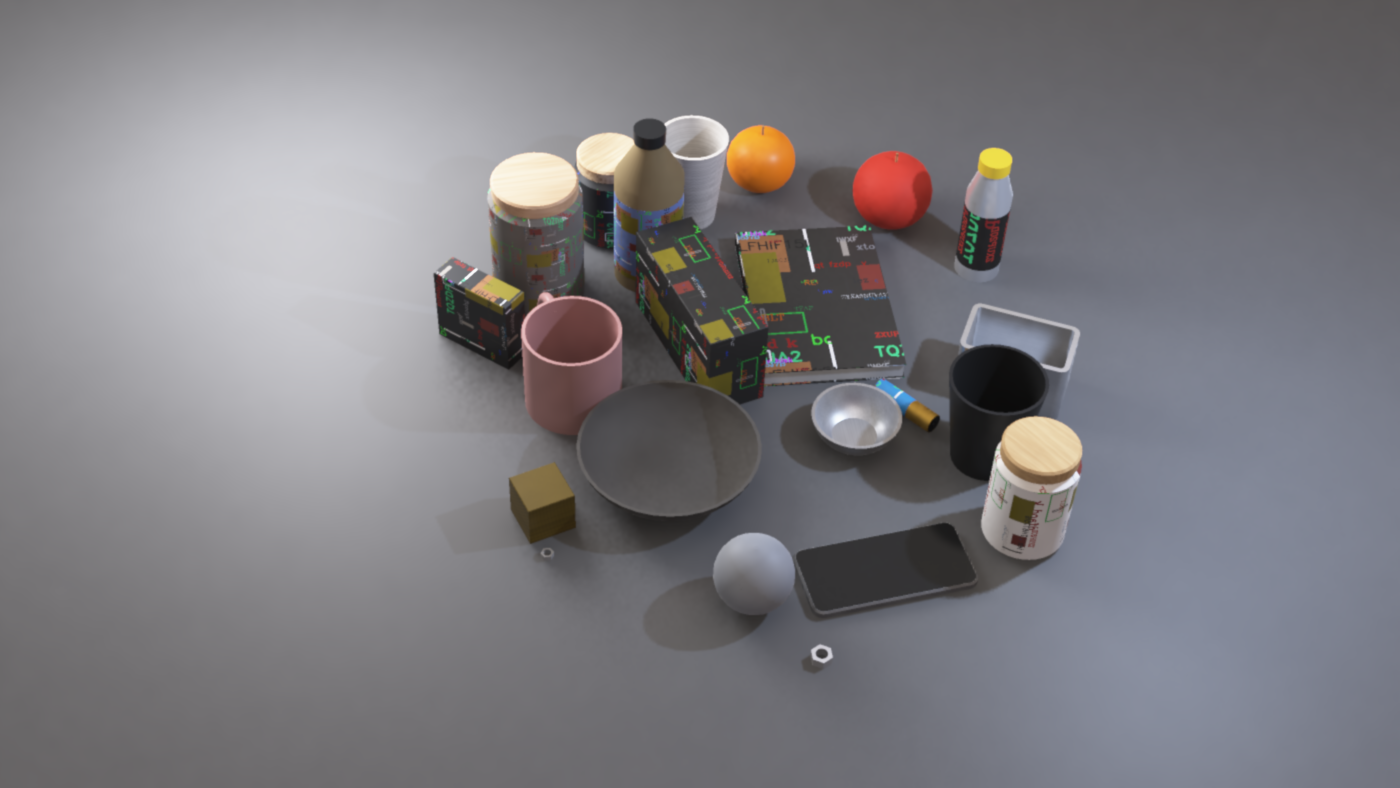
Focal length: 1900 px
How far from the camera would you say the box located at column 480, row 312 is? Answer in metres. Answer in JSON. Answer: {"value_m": 1.7}
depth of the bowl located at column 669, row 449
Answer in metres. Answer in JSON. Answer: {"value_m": 1.7}
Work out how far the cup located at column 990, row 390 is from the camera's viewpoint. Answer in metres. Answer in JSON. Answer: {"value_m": 1.7}
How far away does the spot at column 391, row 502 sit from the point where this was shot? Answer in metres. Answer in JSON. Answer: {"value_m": 1.6}
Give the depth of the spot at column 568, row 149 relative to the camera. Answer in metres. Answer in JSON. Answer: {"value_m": 2.0}
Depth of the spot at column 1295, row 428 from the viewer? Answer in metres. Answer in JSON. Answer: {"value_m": 1.7}
